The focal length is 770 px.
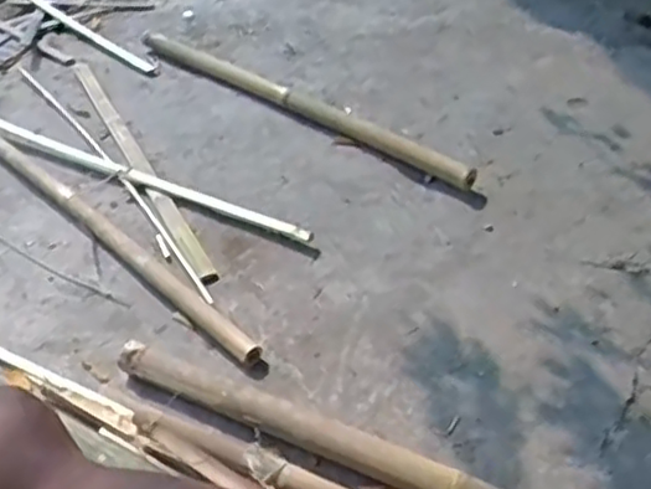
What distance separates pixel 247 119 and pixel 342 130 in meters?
0.218

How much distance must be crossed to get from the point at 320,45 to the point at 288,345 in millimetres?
1016

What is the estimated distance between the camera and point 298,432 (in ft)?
3.297

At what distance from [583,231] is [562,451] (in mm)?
500

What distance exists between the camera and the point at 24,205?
1434 mm

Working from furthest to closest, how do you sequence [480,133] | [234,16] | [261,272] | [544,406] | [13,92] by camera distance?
1. [234,16]
2. [13,92]
3. [480,133]
4. [261,272]
5. [544,406]

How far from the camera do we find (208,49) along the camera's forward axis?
6.394ft

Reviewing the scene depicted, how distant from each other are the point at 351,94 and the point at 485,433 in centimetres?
88.9

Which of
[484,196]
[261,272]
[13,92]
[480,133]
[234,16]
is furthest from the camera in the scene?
[234,16]

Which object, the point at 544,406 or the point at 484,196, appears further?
the point at 484,196

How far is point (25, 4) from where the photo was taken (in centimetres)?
216.2

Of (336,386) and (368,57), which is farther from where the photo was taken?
(368,57)

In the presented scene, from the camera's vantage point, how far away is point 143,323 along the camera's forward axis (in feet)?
3.985

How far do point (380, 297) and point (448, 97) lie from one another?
69.1cm

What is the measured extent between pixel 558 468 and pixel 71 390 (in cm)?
68.3

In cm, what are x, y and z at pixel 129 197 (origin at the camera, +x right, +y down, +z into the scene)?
(-36.6, -8.7, 143.5)

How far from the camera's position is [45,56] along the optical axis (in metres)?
1.926

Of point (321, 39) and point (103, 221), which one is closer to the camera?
point (103, 221)

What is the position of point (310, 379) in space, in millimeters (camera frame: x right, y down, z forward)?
(-22, 196, 1121)

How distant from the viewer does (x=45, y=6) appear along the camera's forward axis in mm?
2156

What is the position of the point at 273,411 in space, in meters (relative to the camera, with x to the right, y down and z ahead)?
(-0.069, 0.222, 1.023)

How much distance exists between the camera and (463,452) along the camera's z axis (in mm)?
1029

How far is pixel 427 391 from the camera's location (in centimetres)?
110.2
